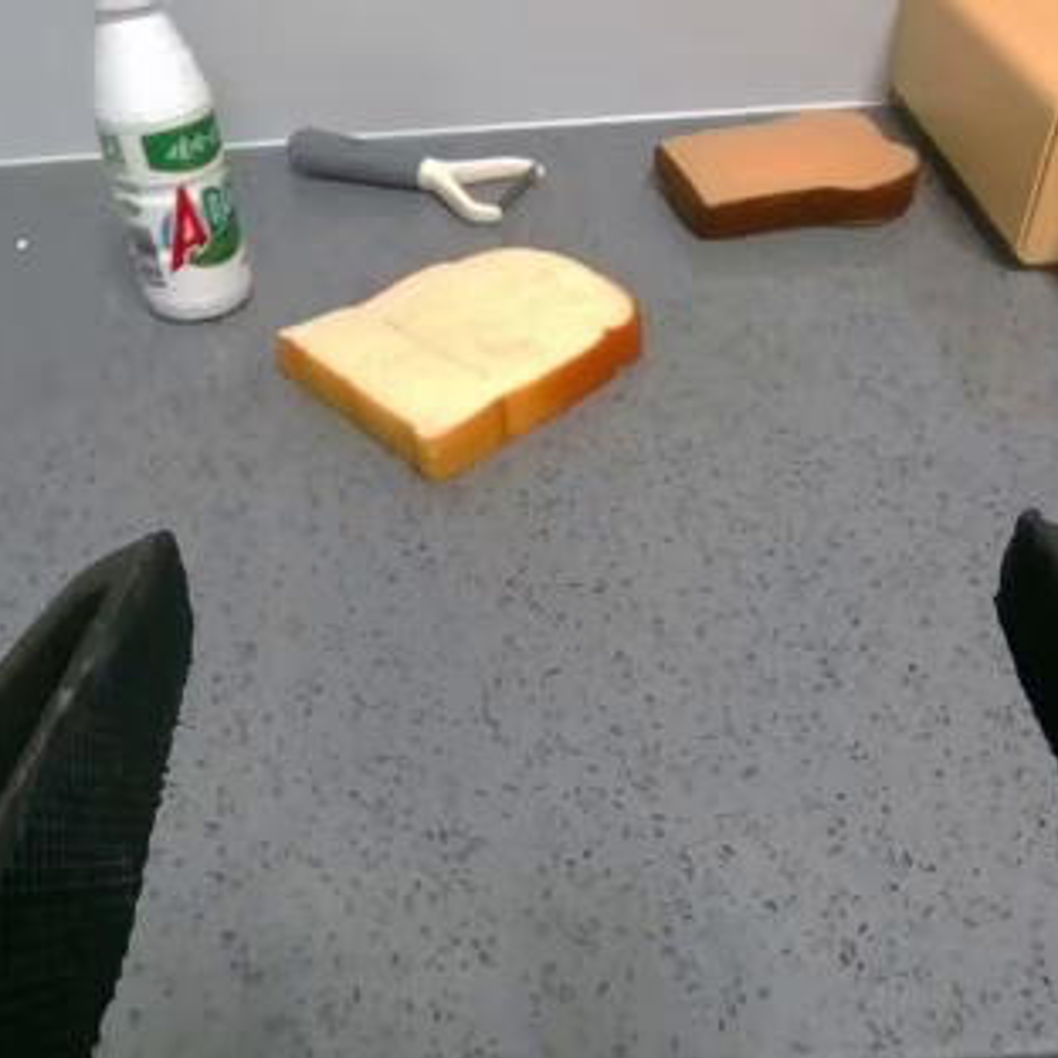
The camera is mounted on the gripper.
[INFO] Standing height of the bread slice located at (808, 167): 23mm
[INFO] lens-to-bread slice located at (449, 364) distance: 433mm
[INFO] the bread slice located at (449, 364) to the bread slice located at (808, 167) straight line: 237mm
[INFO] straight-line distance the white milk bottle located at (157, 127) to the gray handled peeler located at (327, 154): 176mm
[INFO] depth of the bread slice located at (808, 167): 541mm
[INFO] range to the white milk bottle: 440mm
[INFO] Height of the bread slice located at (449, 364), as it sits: 22mm
